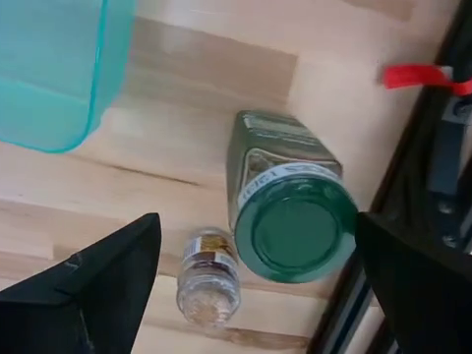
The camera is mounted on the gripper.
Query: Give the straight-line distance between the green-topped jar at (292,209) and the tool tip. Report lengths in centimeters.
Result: around 1.1 cm
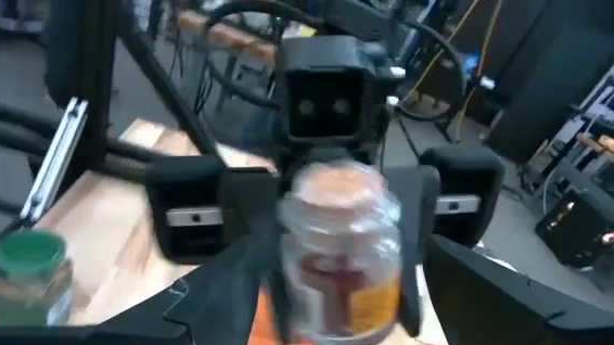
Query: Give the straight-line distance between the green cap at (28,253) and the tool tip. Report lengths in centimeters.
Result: around 27.7 cm
